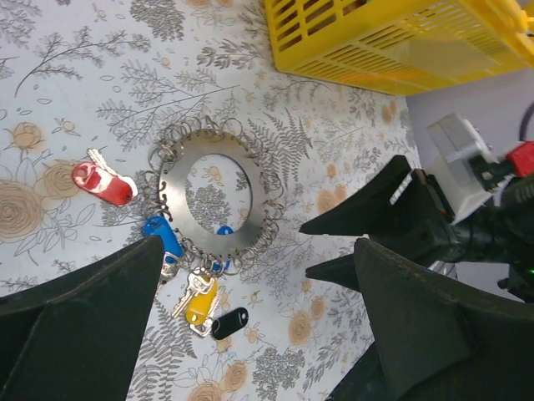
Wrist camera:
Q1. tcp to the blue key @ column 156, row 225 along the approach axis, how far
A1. ~8.8 cm

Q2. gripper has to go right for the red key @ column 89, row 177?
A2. no

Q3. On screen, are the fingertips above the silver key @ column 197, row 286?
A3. yes

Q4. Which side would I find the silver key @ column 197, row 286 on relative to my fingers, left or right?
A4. left

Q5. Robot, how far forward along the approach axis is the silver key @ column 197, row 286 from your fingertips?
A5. ~5.8 cm

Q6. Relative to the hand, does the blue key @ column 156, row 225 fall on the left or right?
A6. left

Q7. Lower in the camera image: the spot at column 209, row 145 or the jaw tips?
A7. the jaw tips

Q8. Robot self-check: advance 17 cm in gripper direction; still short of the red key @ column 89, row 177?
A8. no

